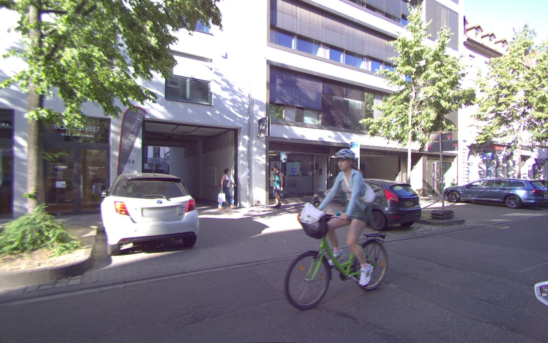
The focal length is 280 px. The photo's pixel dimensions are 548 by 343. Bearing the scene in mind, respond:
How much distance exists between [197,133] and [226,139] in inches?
127

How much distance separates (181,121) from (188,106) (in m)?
0.73

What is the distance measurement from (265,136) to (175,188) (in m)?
8.11

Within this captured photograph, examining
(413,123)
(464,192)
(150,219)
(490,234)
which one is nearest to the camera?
(150,219)

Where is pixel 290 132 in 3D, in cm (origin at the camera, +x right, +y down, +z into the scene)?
(74, -200, 1418)

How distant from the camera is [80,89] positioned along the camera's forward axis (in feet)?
22.9

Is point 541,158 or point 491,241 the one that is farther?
point 541,158

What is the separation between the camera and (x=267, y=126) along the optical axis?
12.3m

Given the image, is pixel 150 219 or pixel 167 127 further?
pixel 167 127

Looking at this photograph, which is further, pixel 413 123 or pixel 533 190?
pixel 533 190

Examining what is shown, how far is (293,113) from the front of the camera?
1461 cm

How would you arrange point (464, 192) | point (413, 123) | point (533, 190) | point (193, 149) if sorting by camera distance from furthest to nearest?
point (193, 149), point (464, 192), point (533, 190), point (413, 123)

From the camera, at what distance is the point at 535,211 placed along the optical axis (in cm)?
1199

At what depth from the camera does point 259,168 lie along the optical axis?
43.6 ft

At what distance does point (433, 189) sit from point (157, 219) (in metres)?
20.8

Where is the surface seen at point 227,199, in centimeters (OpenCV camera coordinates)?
(-213, 109, 1240)

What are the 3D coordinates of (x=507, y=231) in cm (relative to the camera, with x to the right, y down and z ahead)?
(635, 153, 770)

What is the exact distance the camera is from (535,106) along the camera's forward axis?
49.2 ft

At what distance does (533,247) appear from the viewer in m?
6.04

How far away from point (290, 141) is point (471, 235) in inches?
356

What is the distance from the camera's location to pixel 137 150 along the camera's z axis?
10733mm

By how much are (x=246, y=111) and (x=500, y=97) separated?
14.3m

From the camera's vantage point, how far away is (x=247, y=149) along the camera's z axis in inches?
511
